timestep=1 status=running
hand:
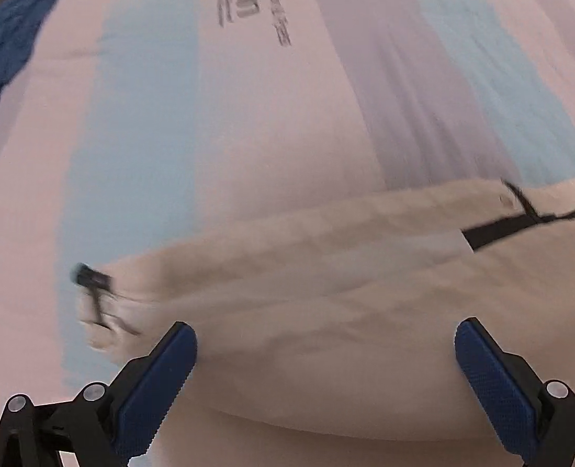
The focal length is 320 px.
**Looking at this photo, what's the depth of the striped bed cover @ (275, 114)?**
288 mm

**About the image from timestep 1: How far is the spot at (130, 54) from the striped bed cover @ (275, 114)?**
232 mm

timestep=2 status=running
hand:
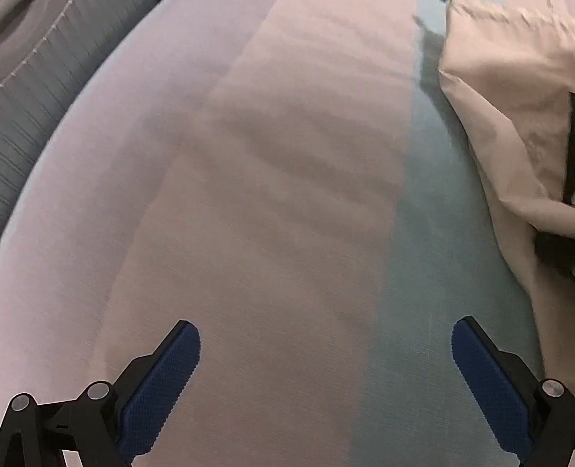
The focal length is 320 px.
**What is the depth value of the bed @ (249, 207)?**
211 mm

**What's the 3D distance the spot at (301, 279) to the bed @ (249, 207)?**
58 mm

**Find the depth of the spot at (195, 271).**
202 mm

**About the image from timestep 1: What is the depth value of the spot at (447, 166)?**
261 mm

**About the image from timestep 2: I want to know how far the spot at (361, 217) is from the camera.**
205 mm

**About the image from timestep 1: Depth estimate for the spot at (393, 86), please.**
302 mm

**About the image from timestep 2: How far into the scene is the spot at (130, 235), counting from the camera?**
218 mm

